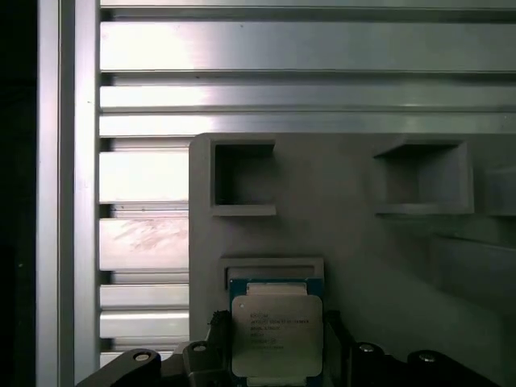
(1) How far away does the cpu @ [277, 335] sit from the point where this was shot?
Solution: Roughly 0.147 m.
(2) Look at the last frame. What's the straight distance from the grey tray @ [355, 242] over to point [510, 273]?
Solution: Roughly 0.073 m.
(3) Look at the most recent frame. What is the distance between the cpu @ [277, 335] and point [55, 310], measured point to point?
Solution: Roughly 0.134 m.
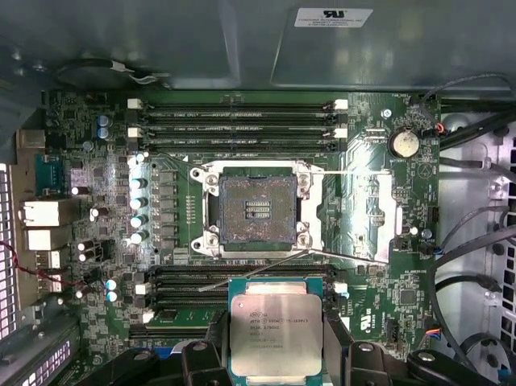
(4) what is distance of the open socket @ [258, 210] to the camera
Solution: Roughly 0.247 m.
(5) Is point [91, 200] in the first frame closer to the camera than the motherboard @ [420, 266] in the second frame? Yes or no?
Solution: Yes.
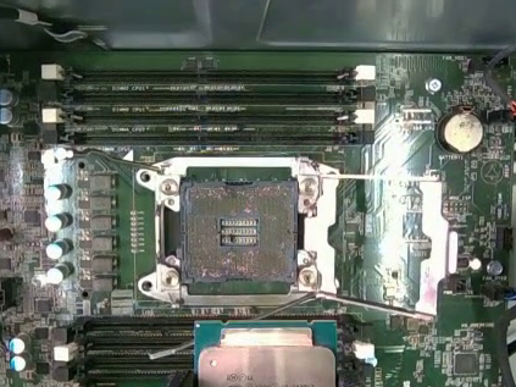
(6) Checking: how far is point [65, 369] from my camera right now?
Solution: Roughly 0.228 m.
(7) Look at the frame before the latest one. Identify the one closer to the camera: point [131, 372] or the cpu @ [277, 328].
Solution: Point [131, 372].
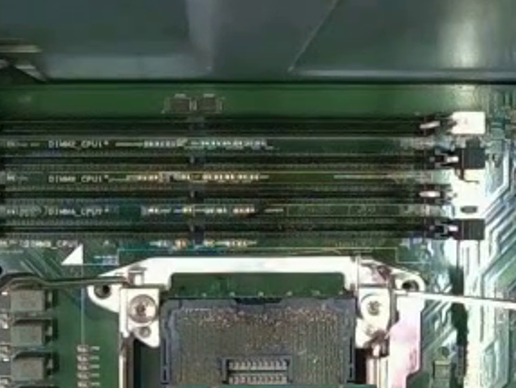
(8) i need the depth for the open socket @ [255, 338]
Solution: Roughly 0.218 m.
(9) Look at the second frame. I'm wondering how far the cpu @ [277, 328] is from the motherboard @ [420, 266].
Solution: Roughly 0.165 m.
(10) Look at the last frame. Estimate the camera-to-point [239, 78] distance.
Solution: Roughly 0.214 m.
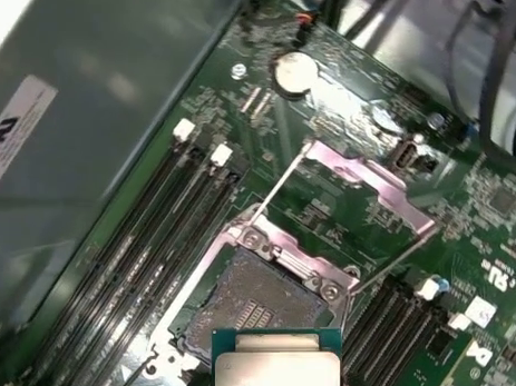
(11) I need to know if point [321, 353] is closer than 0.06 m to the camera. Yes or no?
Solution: No.
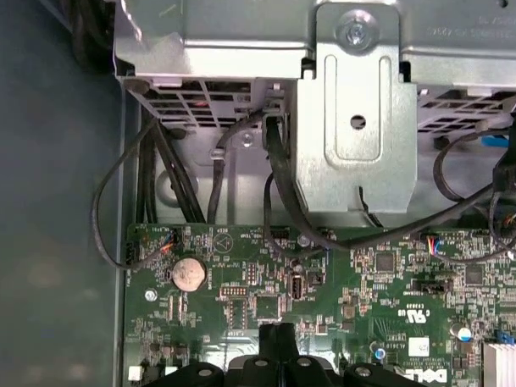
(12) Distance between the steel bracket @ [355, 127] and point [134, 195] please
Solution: Roughly 0.152 m.
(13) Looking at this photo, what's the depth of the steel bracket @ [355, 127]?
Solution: Roughly 0.135 m.
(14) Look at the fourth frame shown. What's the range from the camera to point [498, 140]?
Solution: Roughly 0.225 m.
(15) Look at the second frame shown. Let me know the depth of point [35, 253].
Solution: Roughly 0.230 m.
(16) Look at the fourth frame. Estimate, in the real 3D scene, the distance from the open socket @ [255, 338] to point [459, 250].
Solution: Roughly 0.069 m.
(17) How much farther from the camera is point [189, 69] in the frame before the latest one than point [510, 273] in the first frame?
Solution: 0.084 m.
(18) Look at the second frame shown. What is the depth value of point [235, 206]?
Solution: Roughly 0.246 m.
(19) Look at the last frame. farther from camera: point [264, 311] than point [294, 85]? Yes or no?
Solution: Yes.
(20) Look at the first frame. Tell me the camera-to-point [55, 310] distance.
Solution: Roughly 0.186 m.
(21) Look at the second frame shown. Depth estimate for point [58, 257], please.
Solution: Roughly 0.233 m.
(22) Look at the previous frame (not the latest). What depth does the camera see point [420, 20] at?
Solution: Roughly 0.242 m.
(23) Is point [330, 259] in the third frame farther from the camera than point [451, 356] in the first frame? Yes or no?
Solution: Yes.
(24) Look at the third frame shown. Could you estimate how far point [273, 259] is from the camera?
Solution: Roughly 0.248 m.
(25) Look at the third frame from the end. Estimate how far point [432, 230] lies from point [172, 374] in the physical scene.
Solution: Roughly 0.090 m.
